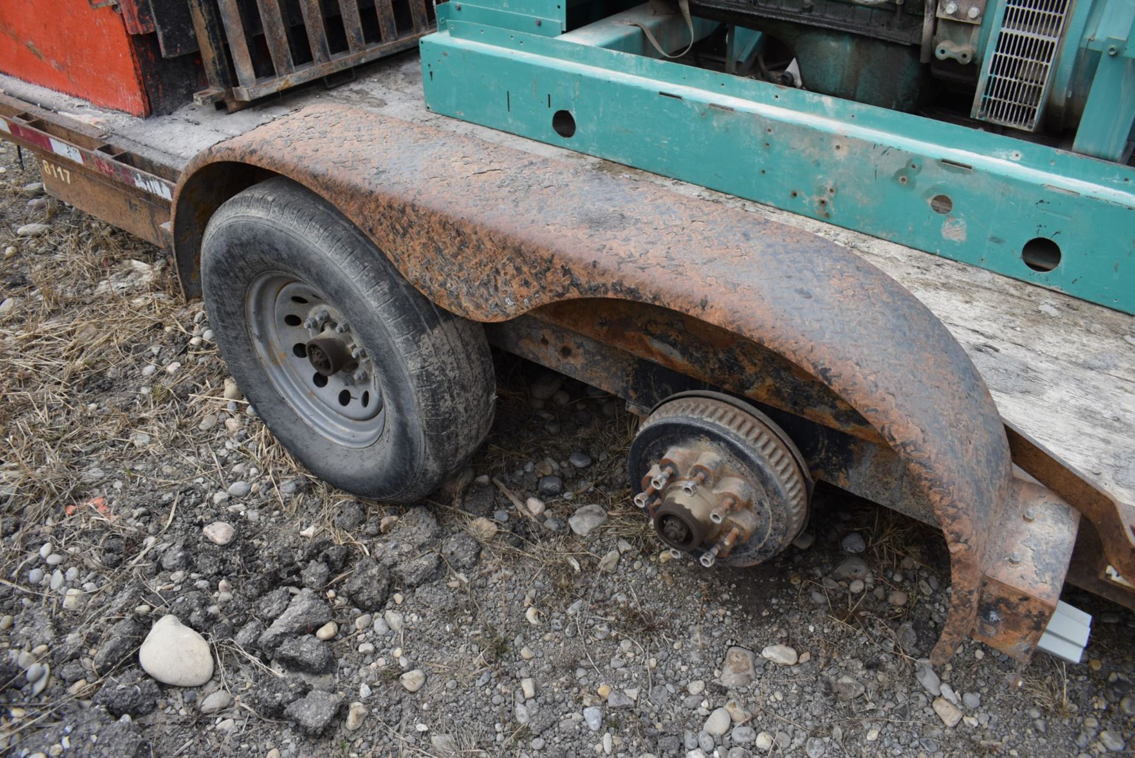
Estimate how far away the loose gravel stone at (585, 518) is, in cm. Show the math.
Edges: (571, 529), (602, 507)
Physical size ≈ 11.0 cm
Size in the image = √((602 − 571)² + (529 − 507)²) = 38 px
Focal length ≈ 890 px
Depth = focal length × physical size / size in the image = 890 × 11.0 / 38 = 257.6 cm
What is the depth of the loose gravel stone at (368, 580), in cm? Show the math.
Edges: (383, 565), (356, 605)
Physical size ≈ 13.1 cm
Size in the image = √((383 − 356)² + (605 − 565)²) = 48 px
Depth = focal length × physical size / size in the image = 890 × 13.1 / 48 = 242.9 cm
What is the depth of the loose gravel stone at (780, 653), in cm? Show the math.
Edges: (762, 649), (798, 659)
Physical size ≈ 9.4 cm
Size in the image = √((798 − 762)² + (659 − 649)²) = 37 px
Depth = focal length × physical size / size in the image = 890 × 9.4 / 37 = 226.1 cm
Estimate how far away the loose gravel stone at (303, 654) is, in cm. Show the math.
Edges: (274, 652), (333, 661)
Physical size ≈ 15.0 cm
Size in the image = √((333 − 274)² + (661 − 652)²) = 60 px
Depth = focal length × physical size / size in the image = 890 × 15.0 / 60 = 222.5 cm
